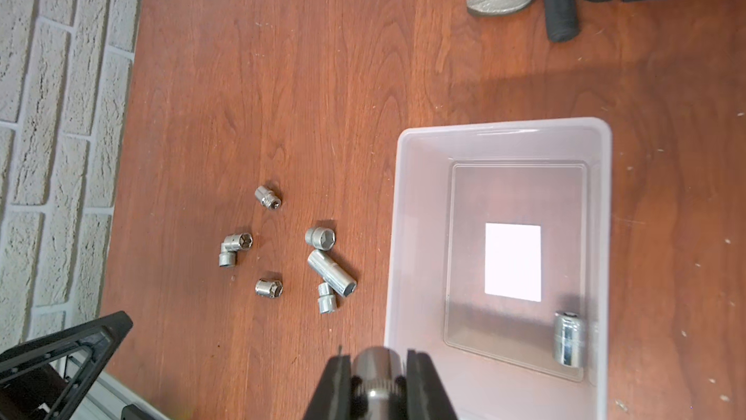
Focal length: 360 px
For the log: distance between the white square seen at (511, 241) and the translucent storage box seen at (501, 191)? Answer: Roughly 3.3 centimetres.
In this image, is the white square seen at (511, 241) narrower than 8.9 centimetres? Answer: Yes.
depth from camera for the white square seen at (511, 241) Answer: Roughly 24.2 centimetres.
